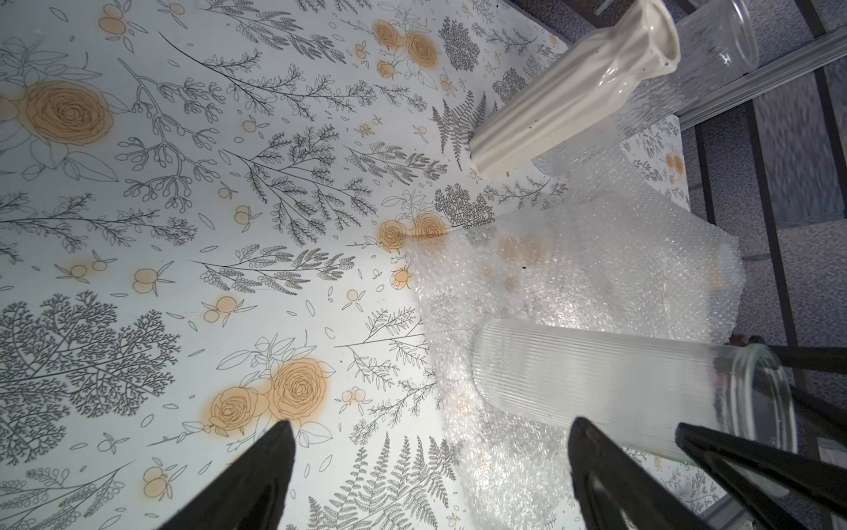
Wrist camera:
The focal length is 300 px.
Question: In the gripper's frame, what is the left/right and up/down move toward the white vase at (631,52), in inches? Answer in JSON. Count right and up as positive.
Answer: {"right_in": 5.5, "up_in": 4.6}

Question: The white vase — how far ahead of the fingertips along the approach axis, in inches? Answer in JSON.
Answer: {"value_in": 7.1}

